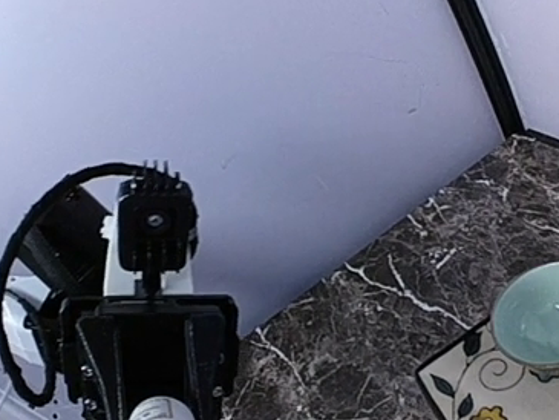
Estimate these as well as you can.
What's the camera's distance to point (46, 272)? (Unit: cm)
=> About 33.7 cm.
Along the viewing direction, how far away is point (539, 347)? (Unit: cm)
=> About 43.5 cm.
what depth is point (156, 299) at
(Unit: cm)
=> About 28.6 cm.
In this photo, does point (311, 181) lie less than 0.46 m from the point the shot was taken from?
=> No.
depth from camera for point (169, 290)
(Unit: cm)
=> About 29.3 cm.
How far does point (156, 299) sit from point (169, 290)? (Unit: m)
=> About 0.010 m.
